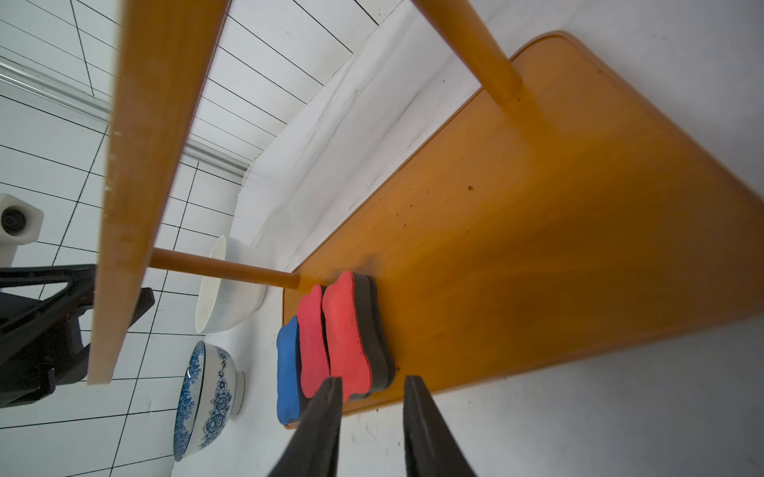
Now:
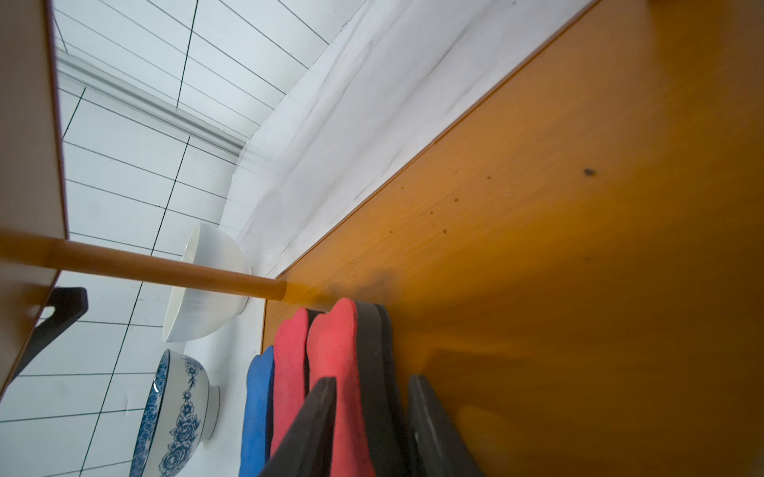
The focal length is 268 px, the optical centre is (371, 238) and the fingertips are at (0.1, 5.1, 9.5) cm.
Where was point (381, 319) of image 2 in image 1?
[369, 283]
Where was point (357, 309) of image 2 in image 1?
[354, 277]
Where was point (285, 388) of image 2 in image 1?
[308, 338]
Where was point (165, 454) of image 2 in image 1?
[207, 419]
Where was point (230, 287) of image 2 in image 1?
[261, 279]
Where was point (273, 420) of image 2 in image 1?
[301, 360]
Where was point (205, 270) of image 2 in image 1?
[242, 266]
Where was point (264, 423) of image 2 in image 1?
[294, 363]
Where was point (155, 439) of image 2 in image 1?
[199, 407]
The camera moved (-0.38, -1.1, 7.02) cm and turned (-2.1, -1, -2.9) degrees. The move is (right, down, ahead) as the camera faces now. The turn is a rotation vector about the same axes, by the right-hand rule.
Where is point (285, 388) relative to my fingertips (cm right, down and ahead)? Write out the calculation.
Same point in image 1: (308, 338)
Lens distortion: small
Without the rotation = (308, 338) rotated by (2.1, 1, 2.9) degrees = (309, 323)
Shift in y = 323 − 388 = -65 px
Pixels from centre = 323 − 238 = 85 px
Depth = (focal length × move down − pixels from centre × move ahead) / shift = (268 × (-1.1) − 85 × 7.02) / (-65) = (-294.8 − 596.7) / (-65) = -891.5 / (-65) = 13.7 cm
Right of the camera ≈ -4.4 cm
Down from the camera ≈ 7.2 cm
From the fingertips = (right, down, depth) − fingertips = (-4.4, 7.2, 13.7) − (0.1, 5.1, 9.5) = (-4.5, 2.1, 4.2) cm
Between the fingers? no
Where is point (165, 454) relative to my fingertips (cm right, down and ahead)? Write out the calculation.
Same point in image 1: (207, 419)
Lens distortion: small
Without the rotation = (207, 419) rotated by (2.1, 1, 2.9) degrees = (209, 395)
Shift in y = 395 − 454 = -59 px
Pixels from centre = 395 − 238 = 157 px
Depth = (focal length × move down − pixels from centre × move ahead) / shift = (268 × (-1.1) − 157 × 7.02) / (-59) = (-294.8 − 1102.14) / (-59) = -1396.94 / (-59) = 23.7 cm
Right of the camera ≈ -18.3 cm
Down from the camera ≈ 17.9 cm
From the fingertips = (right, down, depth) − fingertips = (-18.3, 17.9, 23.7) − (0.1, 5.1, 9.5) = (-18.4, 12.8, 14.2) cm
Between the fingers? no
